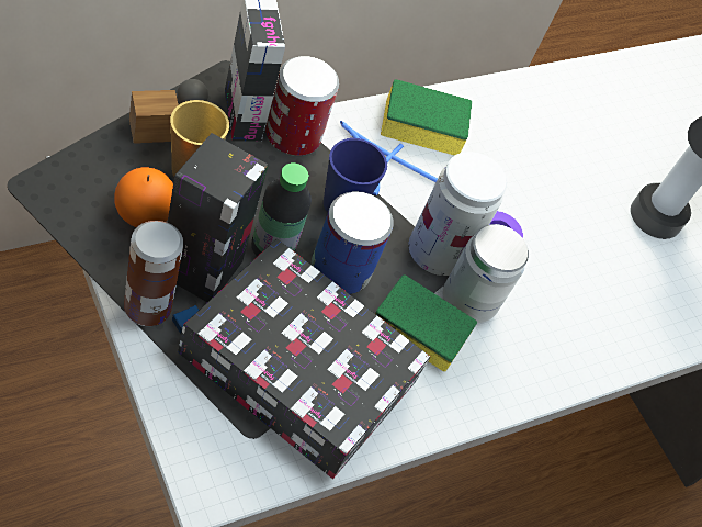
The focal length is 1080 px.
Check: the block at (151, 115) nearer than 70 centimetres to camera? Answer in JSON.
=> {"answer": false}
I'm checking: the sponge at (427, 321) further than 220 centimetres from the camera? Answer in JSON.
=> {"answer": false}
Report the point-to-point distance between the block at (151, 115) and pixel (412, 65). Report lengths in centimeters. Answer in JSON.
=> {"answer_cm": 86}
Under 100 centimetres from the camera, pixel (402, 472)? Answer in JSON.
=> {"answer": false}
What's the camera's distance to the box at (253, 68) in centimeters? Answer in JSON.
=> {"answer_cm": 126}
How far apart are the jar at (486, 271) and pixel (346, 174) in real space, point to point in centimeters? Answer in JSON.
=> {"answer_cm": 24}
